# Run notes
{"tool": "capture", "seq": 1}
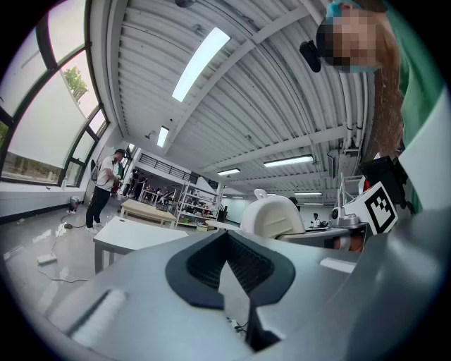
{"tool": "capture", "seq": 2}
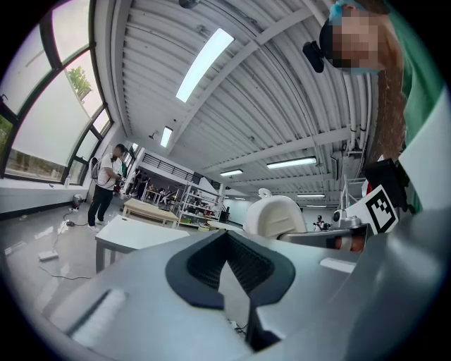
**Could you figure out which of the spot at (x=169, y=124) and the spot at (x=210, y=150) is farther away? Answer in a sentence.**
Depth comparison of the spot at (x=169, y=124) and the spot at (x=210, y=150): the farther is the spot at (x=210, y=150).

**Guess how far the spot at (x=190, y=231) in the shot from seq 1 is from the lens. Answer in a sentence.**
The spot at (x=190, y=231) in the shot from seq 1 lies at roughly 3.72 m from the camera.

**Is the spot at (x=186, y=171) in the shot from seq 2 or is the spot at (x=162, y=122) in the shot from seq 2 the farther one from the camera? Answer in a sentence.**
When the spot at (x=186, y=171) in the shot from seq 2 and the spot at (x=162, y=122) in the shot from seq 2 are compared by camera distance, the farther is the spot at (x=186, y=171) in the shot from seq 2.

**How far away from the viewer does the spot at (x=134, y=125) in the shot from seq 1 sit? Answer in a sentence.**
The range from the camera to the spot at (x=134, y=125) in the shot from seq 1 is 2.67 m.

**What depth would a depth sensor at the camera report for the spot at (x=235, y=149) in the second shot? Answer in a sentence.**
The z-distance from the camera to the spot at (x=235, y=149) in the second shot is 3.01 m.

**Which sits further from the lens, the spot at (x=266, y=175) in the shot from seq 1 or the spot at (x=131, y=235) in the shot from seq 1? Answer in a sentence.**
Seen from the camera, of the spot at (x=131, y=235) in the shot from seq 1 and the spot at (x=266, y=175) in the shot from seq 1 the further one is the spot at (x=266, y=175) in the shot from seq 1.

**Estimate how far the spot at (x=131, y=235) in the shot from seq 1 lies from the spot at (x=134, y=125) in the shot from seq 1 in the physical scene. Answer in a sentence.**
The distance separating the spot at (x=134, y=125) in the shot from seq 1 and the spot at (x=131, y=235) in the shot from seq 1 is roughly 3.78 m.

